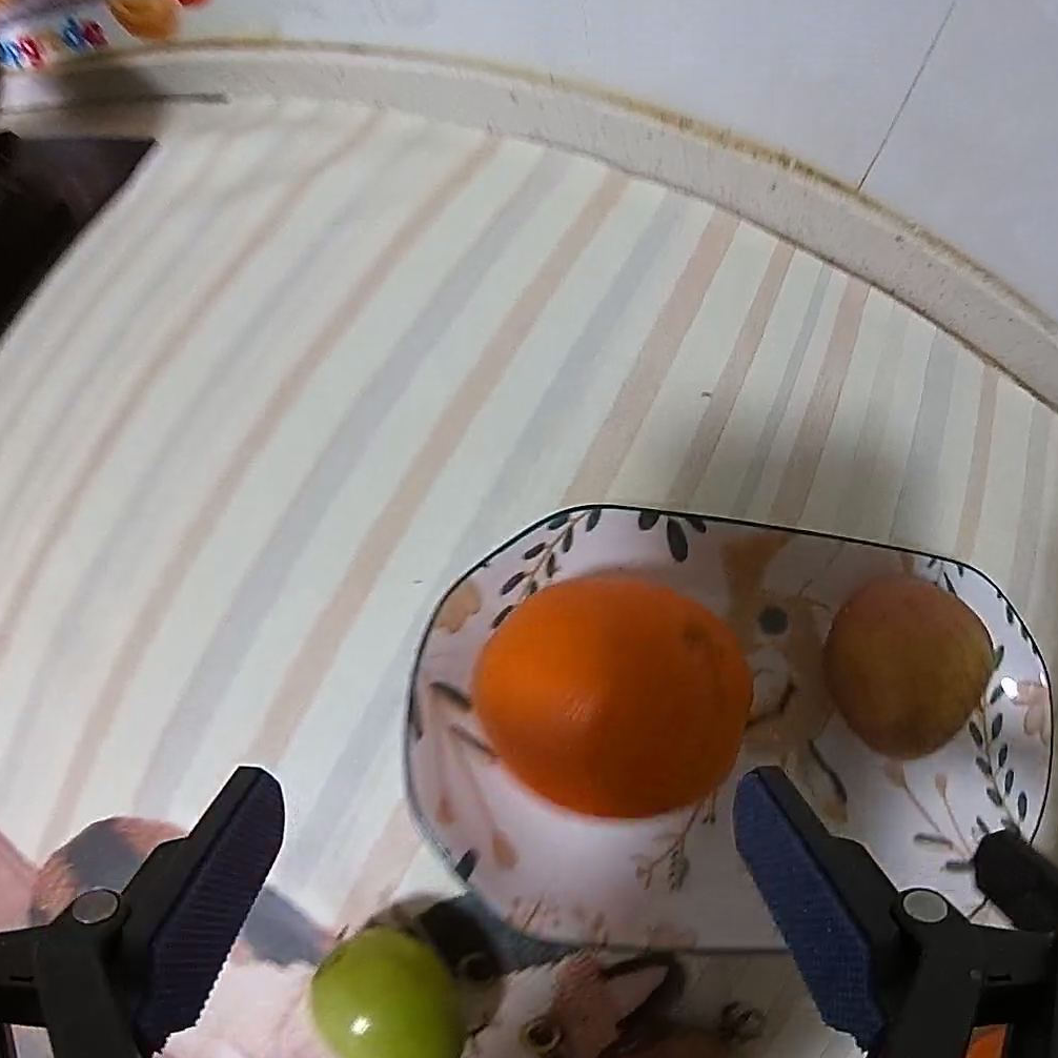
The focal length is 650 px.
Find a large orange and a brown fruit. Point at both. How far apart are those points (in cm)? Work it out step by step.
Large orange: pixel (614, 694), depth ≈ 16.3 cm
Brown fruit: pixel (907, 656), depth ≈ 18.0 cm
Offset in the image plane ≈ 10.3 cm
Depth offset = 18.0 − 16.3 = 1.7 cm
Total distance = √(offset in the image plane² + depth offset²) = √(10.3² + 1.7²) = 10.4 cm
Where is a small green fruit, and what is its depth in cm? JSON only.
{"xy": [386, 1002], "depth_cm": 17.6}
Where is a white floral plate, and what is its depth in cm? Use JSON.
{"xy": [573, 879], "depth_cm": 21.5}
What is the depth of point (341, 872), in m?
0.229
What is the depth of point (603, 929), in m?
0.200
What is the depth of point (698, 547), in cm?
23.3
